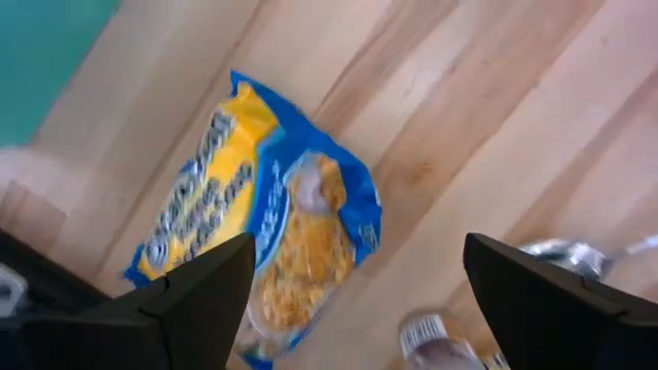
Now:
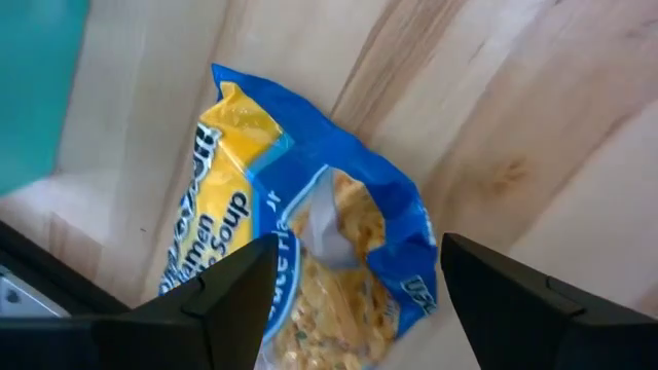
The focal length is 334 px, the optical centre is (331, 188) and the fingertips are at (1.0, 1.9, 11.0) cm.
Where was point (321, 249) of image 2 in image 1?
[310, 201]
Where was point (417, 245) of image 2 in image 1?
[370, 204]
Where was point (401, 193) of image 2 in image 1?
[359, 173]
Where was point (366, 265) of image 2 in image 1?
[336, 217]
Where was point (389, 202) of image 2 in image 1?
[350, 179]
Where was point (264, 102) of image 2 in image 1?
[269, 102]
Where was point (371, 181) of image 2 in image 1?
[342, 162]
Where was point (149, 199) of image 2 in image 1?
[135, 173]
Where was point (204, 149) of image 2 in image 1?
[217, 128]
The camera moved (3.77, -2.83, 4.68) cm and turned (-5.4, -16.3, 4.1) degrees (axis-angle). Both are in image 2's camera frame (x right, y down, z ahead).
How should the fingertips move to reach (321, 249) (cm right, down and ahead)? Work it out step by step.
In image 1: (310, 201)
Lens distortion: small
Without the rotation = (310, 201) rotated by (5.4, 16.3, -4.1) degrees = (406, 167)
Shift in x = 406 − 321 = 85 px
Pixels from centre = 406 − 331 = 75 px
Depth = (focal length × move right − pixels from centre × move ahead) / shift = (334 × 3.77 − 75 × 4.68) / 85 = (1259.18 − 351) / 85 = 908.18 / 85 = 10.7 cm
Right of the camera = (x − centre x) × depth / focal length = (321 − 331) × 10.7 / 334 = -0.3 cm
Down from the camera = (y − centre y) × depth / focal length = (249 − 188) × 10.7 / 334 = 2.0 cm
From the fingertips = (right, down, depth) − fingertips = (-0.3, 2.0, 10.7) − (1.0, 1.9, 11.0) = (-1.3, 0.1, -0.3) cm
Would the fingertips close on that exact spot? yes
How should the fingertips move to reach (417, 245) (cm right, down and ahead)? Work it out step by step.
In image 1: (370, 204)
Lens distortion: small
Without the rotation = (370, 204) rotated by (5.4, 16.3, -4.1) degrees = (473, 166)
Shift in y = 166 − 245 = -79 px
Pixels from centre = 166 − 188 = -22 px
Depth = (focal length × move down − pixels from centre × move ahead) / shift = (334 × (-2.83) − (-22) × 4.68) / (-79) = (-945.22 − (-102.96)) / (-79) = -842.26 / (-79) = 10.7 cm
Right of the camera = (x − centre x) × depth / focal length = (417 − 331) × 10.7 / 334 = 2.8 cm
Down from the camera = (y − centre y) × depth / focal length = (245 − 188) × 10.7 / 334 = 1.8 cm
From the fingertips = (right, down, depth) − fingertips = (2.8, 1.8, 10.7) − (1.0, 1.9, 11.0) = (1.8, -0.1, -0.3) cm
Would the fingertips close on that exact spot? yes
